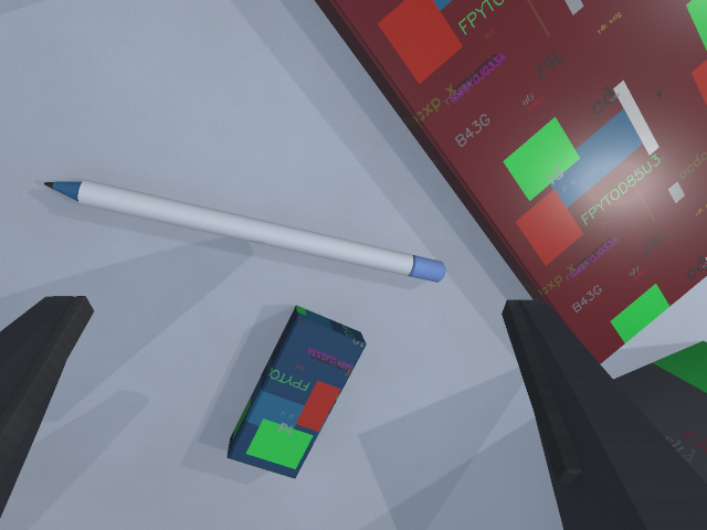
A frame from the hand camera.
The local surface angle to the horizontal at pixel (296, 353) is 0°.
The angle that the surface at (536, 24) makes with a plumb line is 90°.
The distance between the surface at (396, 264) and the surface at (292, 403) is 2.2 inches.
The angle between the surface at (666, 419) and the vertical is 0°.
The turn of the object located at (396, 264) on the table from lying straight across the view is 15°.
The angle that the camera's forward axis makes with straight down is 17°.
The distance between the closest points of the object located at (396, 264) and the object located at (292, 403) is 0.7 inches.
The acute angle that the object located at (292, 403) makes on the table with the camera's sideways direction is 63°.
